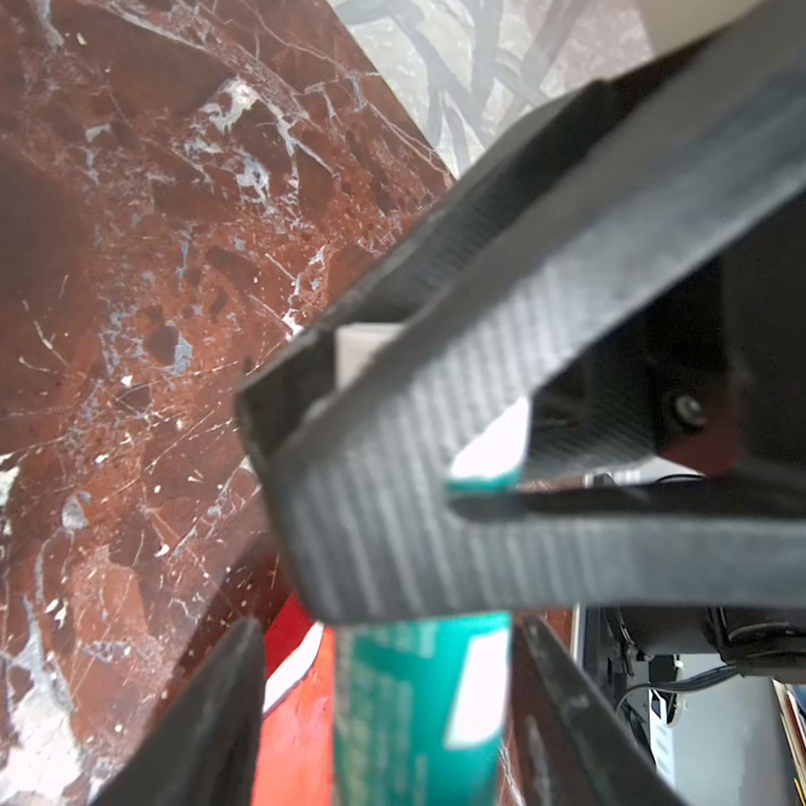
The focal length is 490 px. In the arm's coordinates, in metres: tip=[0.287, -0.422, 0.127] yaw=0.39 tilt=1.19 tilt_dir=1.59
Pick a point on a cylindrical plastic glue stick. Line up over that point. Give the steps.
Cylindrical plastic glue stick: at (418, 764)
Going straight down, the gripper lands at: (164, 670)
Error right in the image ~ -0.020 m (measured parallel to the ground, though from here the point appears right of the landing spot)
Error up in the image ~ -0.014 m
Image right, in the arm's axes = (cos(yaw), sin(yaw)) = (cos(0.39), sin(0.39)) = (0.925, 0.380)
Image up, in the arm's axes = (-sin(yaw), cos(yaw)) = (-0.380, 0.925)
Move = error right * image right + error up * image up = -0.020 * (0.925, 0.380) + (-0.014) * (-0.380, 0.925) = (-0.013, -0.021) m
Target = tip + move = (0.287, -0.422) + (-0.013, -0.021) = (0.274, -0.443) m
Distance to move = sqrt((-0.013)**2 + (-0.021)**2) = 0.025 m
Lined up before the move (within 0.02 m)? 0.025 >= 0.02, so no
